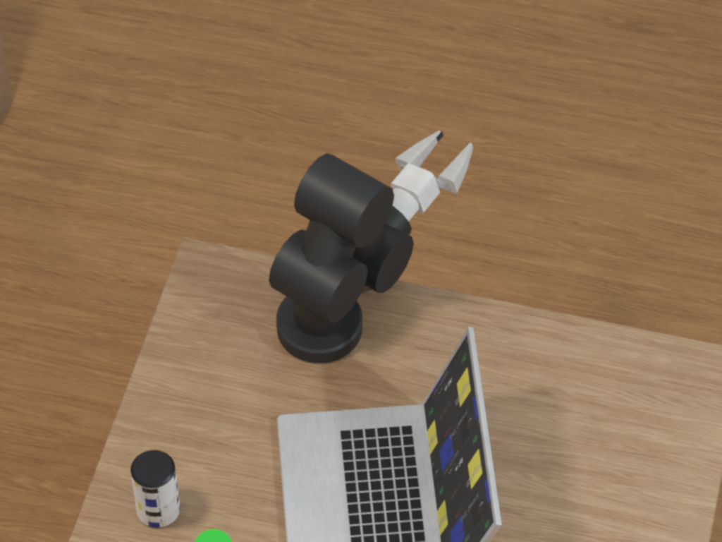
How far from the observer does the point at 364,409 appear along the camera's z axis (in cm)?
358.8

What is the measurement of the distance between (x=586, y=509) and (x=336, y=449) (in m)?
0.39

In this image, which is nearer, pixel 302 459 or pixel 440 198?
pixel 302 459

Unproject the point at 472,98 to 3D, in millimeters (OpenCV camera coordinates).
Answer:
(233, -359, 4797)

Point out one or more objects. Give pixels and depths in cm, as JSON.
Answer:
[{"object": "laptop", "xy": [395, 466], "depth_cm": 352.4}]

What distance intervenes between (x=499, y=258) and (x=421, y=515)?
1157 millimetres

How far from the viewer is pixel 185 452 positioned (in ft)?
11.67

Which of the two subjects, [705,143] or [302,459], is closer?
[302,459]

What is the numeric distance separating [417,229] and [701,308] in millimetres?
582

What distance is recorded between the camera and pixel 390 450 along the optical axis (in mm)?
3542

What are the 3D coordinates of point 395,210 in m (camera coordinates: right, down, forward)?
(0.055, -0.096, 3.684)

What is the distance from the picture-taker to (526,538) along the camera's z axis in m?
3.46

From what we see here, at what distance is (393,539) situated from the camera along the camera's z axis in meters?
3.45

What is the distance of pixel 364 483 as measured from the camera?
138.01 inches

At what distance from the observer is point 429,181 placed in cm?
372.1

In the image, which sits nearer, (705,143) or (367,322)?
(367,322)

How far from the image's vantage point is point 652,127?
4749 mm

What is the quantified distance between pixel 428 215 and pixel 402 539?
127.4cm
